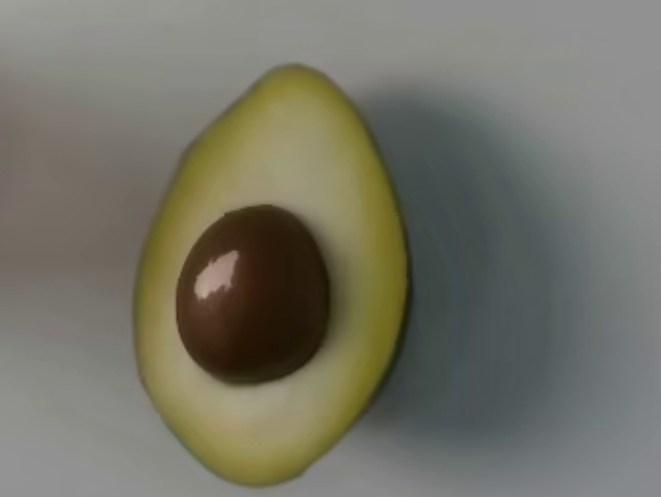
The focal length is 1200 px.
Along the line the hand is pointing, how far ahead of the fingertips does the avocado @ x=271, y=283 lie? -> 5.1 in
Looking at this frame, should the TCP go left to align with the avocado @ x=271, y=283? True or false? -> true
